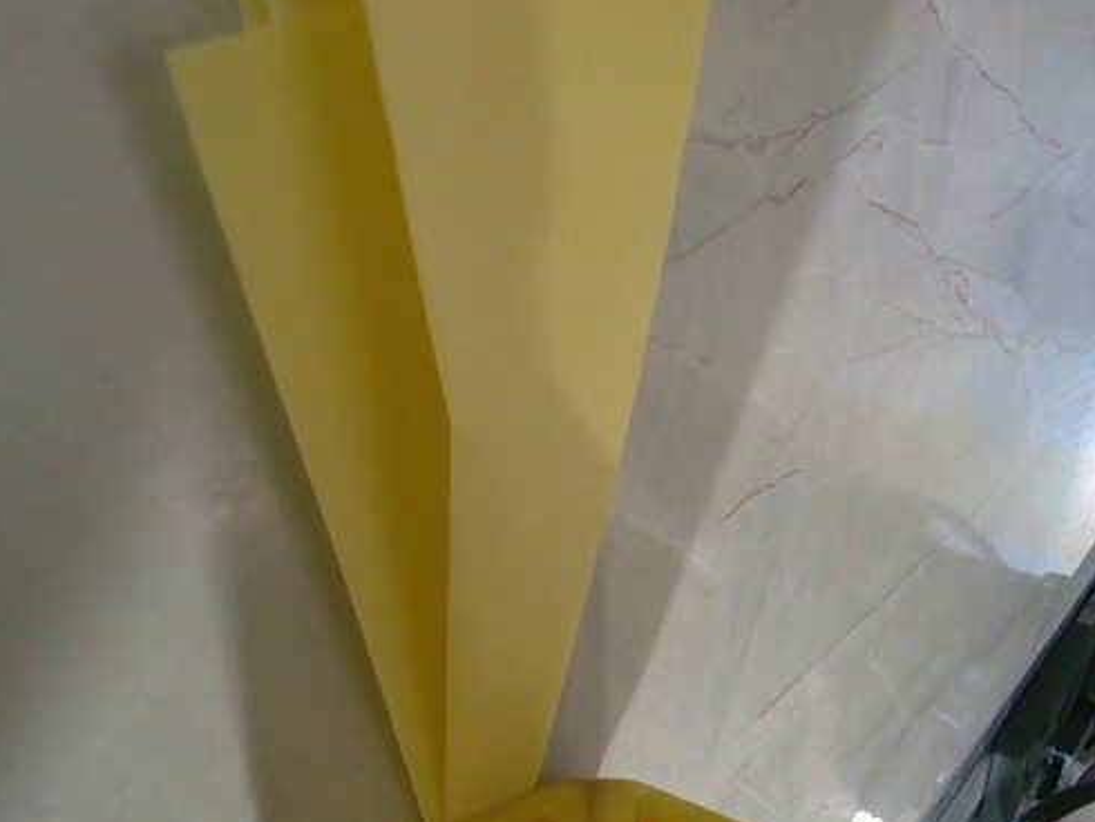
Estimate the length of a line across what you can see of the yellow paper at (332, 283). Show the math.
Physical size ~ 4.7 cm
Endpoints: (263, 29), (442, 684)
Size in pixels = sqrt((442 - 263)**2 + (684 - 29)**2) = 679 px
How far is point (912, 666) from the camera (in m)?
0.181
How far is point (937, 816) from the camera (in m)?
0.245
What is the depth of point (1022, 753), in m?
0.279
